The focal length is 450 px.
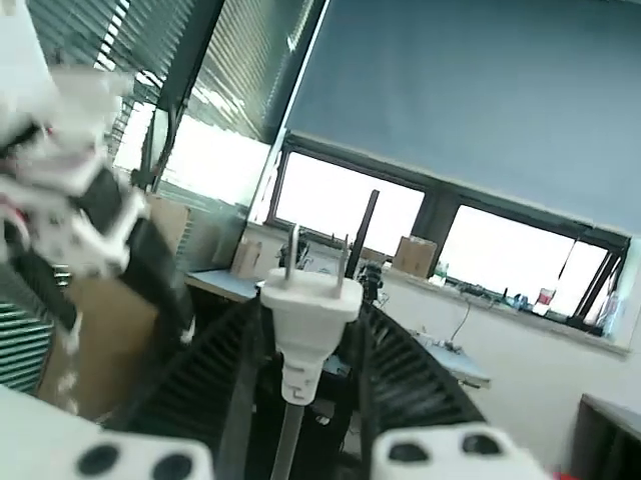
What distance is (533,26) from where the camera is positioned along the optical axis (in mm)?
2018

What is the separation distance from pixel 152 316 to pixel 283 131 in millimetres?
1052

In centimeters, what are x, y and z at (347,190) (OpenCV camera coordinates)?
(8.7, -25.0, 225.6)

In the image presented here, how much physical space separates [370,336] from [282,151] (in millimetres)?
2159

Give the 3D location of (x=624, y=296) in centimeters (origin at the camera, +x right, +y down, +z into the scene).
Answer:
(129.7, 24.8, 199.5)

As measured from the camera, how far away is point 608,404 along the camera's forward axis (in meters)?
1.924

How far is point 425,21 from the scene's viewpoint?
2085mm

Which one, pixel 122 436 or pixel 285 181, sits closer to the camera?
pixel 122 436

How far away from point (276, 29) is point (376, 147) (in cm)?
70.6

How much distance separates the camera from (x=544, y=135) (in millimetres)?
1999

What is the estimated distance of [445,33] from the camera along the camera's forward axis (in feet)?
6.792

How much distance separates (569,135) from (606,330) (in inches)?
34.70

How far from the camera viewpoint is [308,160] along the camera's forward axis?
2291 mm

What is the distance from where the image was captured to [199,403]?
8.7 centimetres

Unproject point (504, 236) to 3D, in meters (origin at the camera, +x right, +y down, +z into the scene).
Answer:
(0.827, -0.018, 2.144)

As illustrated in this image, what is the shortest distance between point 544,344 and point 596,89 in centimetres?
113.7

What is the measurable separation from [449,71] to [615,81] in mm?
707

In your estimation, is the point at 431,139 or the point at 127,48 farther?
the point at 431,139

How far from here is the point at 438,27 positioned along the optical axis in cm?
207.6

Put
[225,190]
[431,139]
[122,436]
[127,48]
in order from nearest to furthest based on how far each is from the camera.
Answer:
[122,436] → [127,48] → [225,190] → [431,139]

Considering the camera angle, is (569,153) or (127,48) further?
(569,153)

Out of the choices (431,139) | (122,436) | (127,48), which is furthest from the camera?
(431,139)

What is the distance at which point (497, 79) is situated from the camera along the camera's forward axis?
2.030 metres
